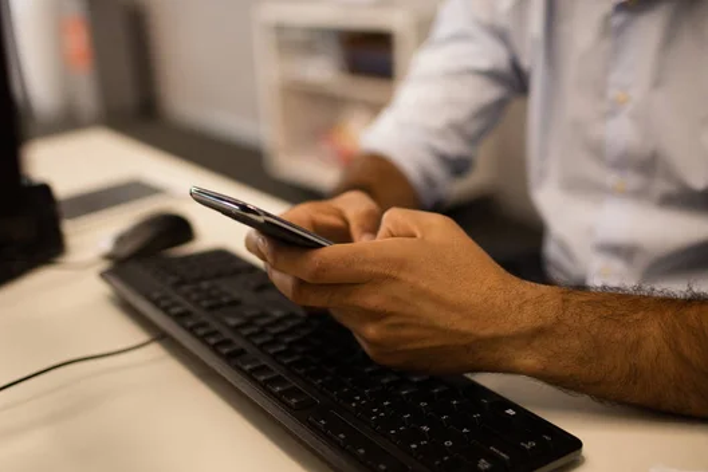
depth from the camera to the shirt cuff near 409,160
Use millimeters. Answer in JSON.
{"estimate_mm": 1208}
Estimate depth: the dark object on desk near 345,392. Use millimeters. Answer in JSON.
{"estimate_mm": 765}
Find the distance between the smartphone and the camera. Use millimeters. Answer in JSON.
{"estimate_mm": 759}
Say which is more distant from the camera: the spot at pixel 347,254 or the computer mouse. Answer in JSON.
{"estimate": "computer mouse"}
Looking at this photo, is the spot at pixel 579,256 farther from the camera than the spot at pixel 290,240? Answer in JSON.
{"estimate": true}
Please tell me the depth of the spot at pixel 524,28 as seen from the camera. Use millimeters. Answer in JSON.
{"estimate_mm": 1159}
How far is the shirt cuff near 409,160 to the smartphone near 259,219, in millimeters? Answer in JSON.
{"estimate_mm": 479}
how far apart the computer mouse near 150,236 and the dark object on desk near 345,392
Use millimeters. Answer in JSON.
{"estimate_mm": 361}
